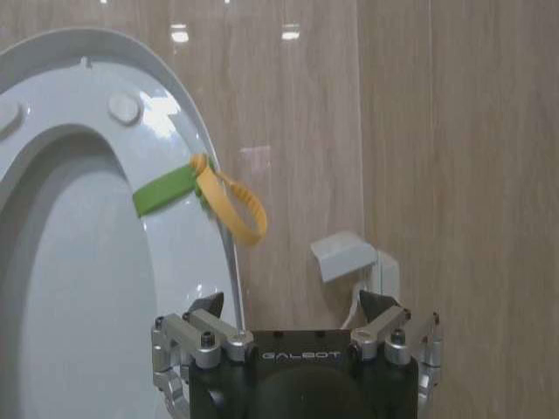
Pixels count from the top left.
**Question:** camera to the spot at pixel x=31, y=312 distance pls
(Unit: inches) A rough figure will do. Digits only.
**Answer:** 13

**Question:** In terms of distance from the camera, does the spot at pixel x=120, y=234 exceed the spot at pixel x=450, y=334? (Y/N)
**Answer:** N

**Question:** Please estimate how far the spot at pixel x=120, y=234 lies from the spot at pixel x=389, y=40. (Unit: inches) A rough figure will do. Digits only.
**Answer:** 21

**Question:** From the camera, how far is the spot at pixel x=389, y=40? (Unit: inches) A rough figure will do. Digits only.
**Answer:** 21

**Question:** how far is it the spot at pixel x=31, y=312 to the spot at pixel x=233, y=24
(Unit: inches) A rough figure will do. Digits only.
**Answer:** 21

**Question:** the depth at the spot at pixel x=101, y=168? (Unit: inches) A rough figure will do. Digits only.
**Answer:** 14

